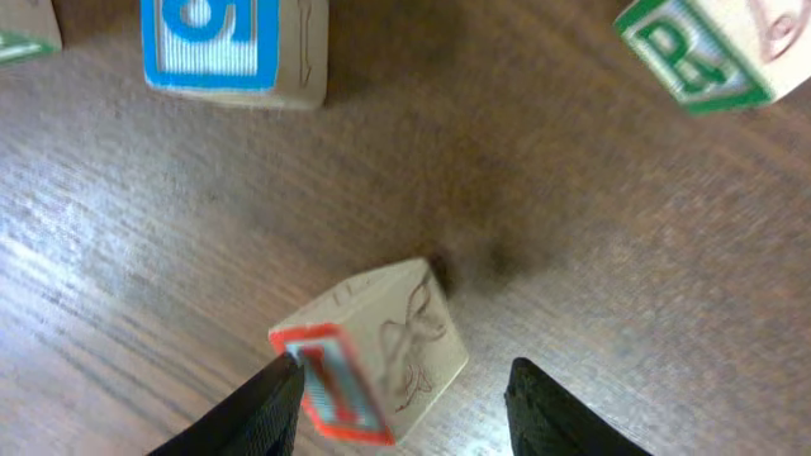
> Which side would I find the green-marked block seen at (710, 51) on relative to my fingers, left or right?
Right.
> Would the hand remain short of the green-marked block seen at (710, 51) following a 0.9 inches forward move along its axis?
No.
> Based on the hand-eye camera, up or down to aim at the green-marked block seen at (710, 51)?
Up.
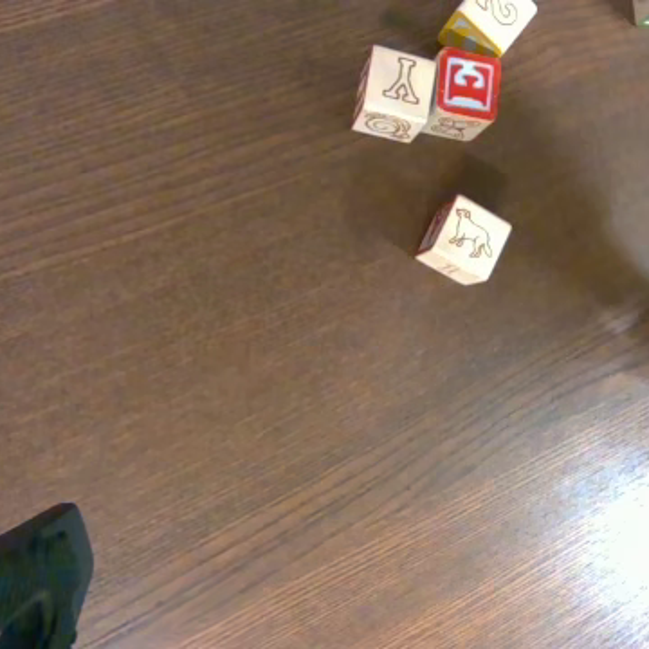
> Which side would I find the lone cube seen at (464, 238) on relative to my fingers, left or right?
Right.
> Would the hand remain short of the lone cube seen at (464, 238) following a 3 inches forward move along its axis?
Yes.
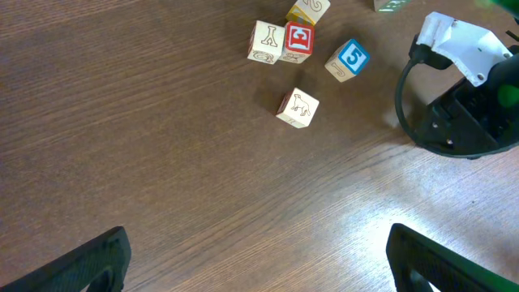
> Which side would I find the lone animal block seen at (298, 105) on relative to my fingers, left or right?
Right.
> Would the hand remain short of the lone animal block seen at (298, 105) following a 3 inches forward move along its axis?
Yes.
